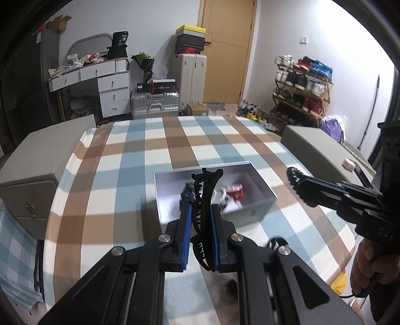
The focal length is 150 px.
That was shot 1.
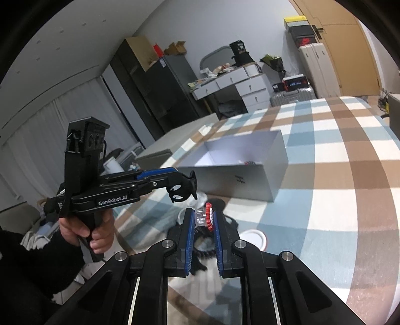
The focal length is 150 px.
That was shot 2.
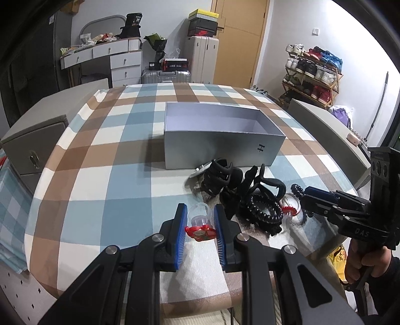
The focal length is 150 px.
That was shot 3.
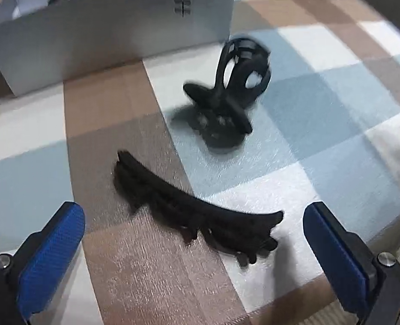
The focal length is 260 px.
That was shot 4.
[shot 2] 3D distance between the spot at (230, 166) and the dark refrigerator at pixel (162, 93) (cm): 234.7
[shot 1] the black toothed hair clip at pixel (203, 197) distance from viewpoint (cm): 12.4
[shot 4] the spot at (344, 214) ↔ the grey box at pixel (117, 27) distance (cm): 18.5
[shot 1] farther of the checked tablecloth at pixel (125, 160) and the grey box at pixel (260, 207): checked tablecloth
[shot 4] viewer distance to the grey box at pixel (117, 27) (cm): 15.4
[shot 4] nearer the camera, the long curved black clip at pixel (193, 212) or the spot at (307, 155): long curved black clip at pixel (193, 212)
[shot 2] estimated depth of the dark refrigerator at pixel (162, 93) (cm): 208.2
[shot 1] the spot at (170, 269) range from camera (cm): 6.5
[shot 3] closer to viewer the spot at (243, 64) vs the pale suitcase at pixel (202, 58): pale suitcase at pixel (202, 58)
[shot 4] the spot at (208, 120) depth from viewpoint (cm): 16.1
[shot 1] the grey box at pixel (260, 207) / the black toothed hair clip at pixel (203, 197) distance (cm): 13.7
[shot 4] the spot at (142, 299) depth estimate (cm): 10.9
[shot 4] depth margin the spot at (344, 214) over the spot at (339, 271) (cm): 5.6
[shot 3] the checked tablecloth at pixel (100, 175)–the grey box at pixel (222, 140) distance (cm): 18.5
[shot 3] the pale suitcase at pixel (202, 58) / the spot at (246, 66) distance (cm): 105.7
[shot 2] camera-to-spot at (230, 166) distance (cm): 20.5
